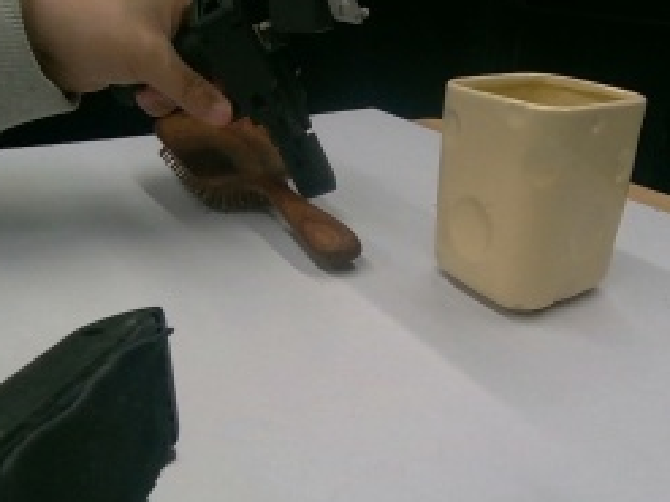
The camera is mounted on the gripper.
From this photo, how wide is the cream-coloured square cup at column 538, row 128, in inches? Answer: approximately 3.8 in
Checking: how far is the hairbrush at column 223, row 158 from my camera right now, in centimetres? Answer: approximately 42.5 cm
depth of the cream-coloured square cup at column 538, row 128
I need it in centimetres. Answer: approximately 26.2 cm
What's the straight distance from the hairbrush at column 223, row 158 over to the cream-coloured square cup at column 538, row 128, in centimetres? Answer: approximately 25.2 cm
